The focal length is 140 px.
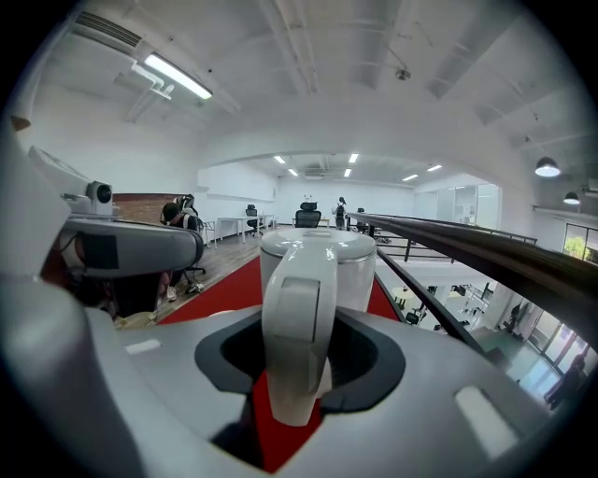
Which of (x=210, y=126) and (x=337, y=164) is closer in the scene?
(x=210, y=126)

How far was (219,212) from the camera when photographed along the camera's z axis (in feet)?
12.343

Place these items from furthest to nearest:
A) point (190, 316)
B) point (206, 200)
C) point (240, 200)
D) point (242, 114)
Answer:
point (240, 200), point (206, 200), point (242, 114), point (190, 316)

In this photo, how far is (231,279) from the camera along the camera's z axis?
49.4 centimetres

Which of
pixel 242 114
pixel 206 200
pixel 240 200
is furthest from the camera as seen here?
pixel 240 200

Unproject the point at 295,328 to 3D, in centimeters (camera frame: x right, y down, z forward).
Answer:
(-0.3, 5.3, 7.5)

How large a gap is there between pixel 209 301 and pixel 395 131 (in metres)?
3.204

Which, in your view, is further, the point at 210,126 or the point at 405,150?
the point at 210,126

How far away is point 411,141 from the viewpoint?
1.822m

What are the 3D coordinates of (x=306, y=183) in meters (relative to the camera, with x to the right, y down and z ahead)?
(0.228, -2.254, 5.511)

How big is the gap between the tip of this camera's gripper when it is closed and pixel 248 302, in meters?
0.351

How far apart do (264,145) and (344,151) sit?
4.863 feet

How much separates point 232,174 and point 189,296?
150.71 inches

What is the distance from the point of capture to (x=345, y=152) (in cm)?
219.1

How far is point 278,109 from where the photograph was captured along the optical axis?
2.112 m

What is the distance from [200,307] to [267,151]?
278.6cm

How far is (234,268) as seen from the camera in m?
2.252

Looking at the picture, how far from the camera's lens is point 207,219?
3.440 m

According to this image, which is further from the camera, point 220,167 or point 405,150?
point 220,167

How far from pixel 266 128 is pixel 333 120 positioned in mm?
1249

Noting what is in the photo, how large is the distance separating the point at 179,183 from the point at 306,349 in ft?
12.387

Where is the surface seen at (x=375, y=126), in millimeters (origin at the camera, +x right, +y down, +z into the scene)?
(1284, -1955, 1897)

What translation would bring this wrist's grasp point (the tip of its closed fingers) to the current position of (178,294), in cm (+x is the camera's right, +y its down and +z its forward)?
(-153.8, 65.5, 126.7)

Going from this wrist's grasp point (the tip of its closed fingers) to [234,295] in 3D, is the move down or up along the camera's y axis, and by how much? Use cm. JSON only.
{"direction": "down", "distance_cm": 12.9}

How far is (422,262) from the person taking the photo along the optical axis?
233.3cm

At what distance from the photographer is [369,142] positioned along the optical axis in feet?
6.583

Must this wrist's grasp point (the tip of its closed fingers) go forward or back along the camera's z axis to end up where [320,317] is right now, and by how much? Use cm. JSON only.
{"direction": "back", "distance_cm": 3.1}
